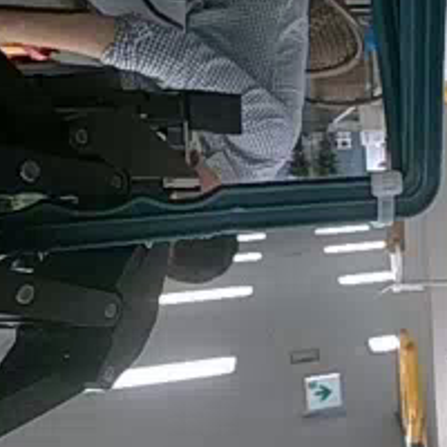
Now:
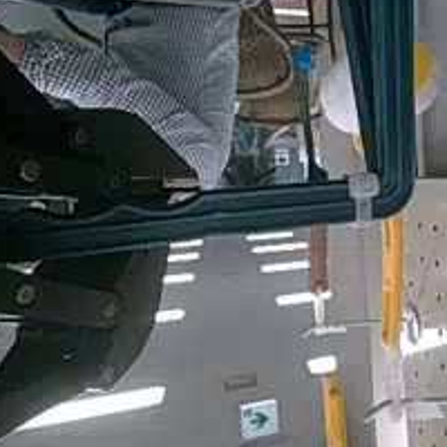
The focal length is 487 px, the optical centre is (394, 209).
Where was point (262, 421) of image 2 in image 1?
[326, 393]
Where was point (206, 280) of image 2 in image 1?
[272, 260]
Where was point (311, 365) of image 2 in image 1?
[373, 343]
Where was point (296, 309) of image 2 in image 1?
[357, 289]
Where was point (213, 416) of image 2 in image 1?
[279, 387]
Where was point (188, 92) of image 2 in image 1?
[262, 69]
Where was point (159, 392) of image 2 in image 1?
[230, 362]
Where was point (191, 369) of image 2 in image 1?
[259, 342]
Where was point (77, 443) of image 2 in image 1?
[158, 404]
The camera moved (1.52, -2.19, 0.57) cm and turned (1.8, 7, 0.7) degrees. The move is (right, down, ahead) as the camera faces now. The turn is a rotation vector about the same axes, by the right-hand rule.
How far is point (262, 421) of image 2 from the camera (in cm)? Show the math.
In image 1: (326, 393)
Lens distortion: small
Corrected for the turn = (326, 393) rotated by (-1.8, -7, -0.7) degrees = (265, 417)
Shift in y = 417 - 421 = -4 px, too small to triangulate
Estimated depth: about 332.5 cm
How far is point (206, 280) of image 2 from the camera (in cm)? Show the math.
In image 1: (272, 260)
Lens distortion: small
Corrected for the turn = (272, 260) rotated by (-1.8, -7, -0.7) degrees = (207, 280)
Shift in x = 207 - 206 = 1 px, too small to triangulate
Estimated depth: about 388.9 cm
